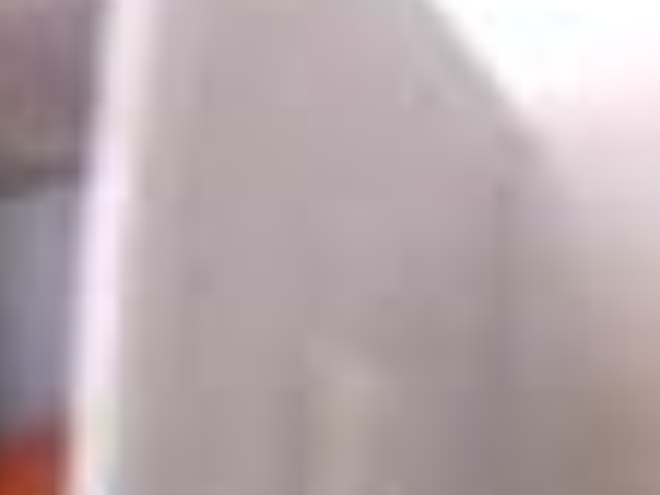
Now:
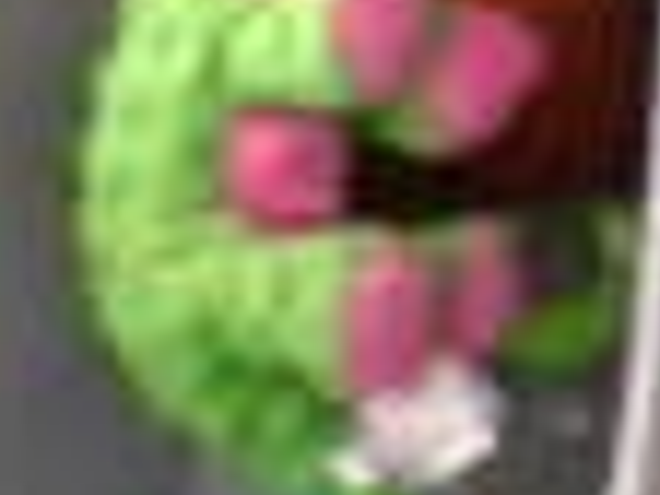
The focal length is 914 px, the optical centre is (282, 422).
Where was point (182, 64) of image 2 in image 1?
out of view
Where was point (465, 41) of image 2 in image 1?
out of view
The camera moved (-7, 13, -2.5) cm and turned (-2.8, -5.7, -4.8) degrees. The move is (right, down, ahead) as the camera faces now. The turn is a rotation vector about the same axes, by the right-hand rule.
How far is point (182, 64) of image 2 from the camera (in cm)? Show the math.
Match in image 1: out of view, so can't triangulate
Estimated depth ≈ 20.3 cm
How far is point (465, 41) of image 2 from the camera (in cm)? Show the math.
Match in image 1: out of view, so can't triangulate
Estimated depth ≈ 18.7 cm
